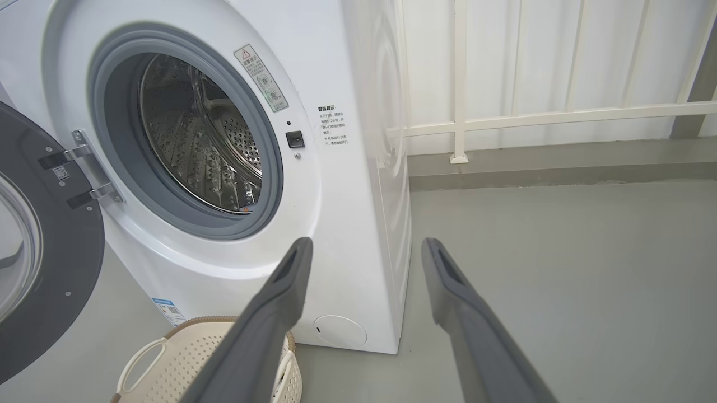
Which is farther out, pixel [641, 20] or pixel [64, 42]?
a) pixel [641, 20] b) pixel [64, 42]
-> a
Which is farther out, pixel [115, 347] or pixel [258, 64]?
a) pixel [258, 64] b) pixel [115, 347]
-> b
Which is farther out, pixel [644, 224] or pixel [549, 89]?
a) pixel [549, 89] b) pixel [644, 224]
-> a
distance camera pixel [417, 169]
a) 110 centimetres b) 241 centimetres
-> a
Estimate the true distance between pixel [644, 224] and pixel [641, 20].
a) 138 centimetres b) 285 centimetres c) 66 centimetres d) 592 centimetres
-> c
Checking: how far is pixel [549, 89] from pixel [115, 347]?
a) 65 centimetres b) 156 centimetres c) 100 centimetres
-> b
